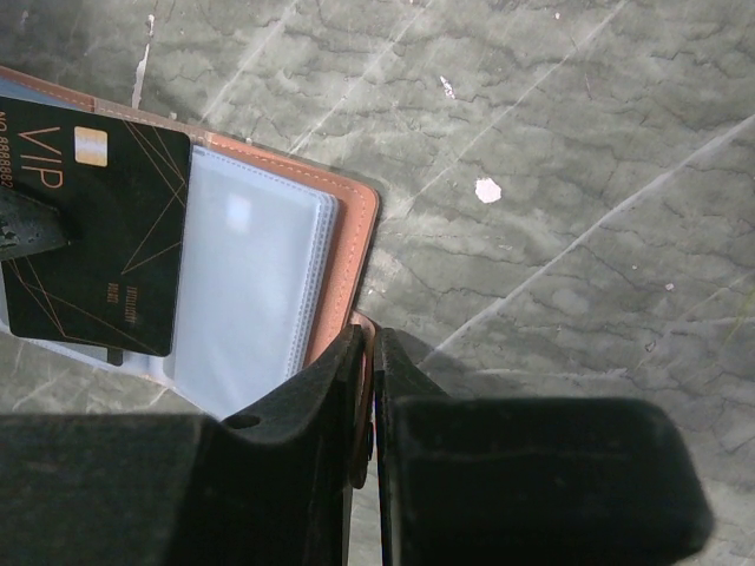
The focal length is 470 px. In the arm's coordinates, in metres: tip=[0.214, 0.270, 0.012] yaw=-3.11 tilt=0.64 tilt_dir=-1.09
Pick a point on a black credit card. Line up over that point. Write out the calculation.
Black credit card: pixel (99, 236)
Where the gripper would land: (380, 327)
Offset right in the image ≈ -0.090 m
Offset up in the image ≈ 0.029 m
Image right, in the arm's axes = (cos(yaw), sin(yaw)) = (cos(-3.11), sin(-3.11)) = (-1.000, -0.032)
Image up, in the arm's axes = (-sin(yaw), cos(yaw)) = (0.032, -1.000)
Move = offset right × image right + offset up × image up = -0.090 × (-1.000, -0.032) + 0.029 × (0.032, -1.000) = (0.091, -0.026) m
Target = tip + move = (0.214, 0.270) + (0.091, -0.026) = (0.305, 0.244) m
Length of the move = √(0.091² + (-0.026)²) = 0.095 m
Lined up before moving (within 0.02 m)? 0.095 ≥ 0.02, so no
